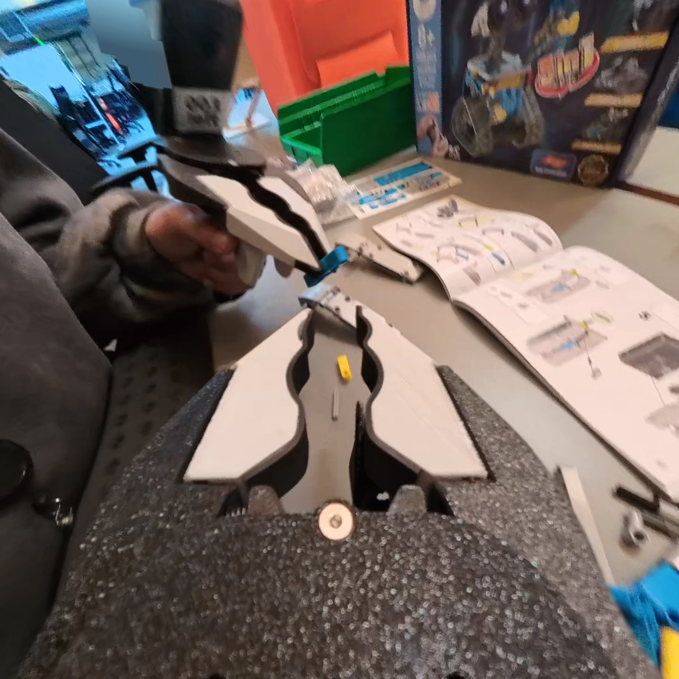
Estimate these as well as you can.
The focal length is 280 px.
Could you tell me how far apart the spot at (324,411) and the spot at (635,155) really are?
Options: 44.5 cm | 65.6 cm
44.5 cm
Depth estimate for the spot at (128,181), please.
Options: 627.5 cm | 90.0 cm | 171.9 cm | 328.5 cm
90.0 cm
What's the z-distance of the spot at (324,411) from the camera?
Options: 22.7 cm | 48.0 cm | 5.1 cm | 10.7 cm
22.7 cm
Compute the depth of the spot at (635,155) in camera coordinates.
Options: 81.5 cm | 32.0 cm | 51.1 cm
32.0 cm
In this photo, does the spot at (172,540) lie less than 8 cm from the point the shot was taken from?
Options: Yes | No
Yes
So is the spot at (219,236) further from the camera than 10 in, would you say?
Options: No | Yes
No
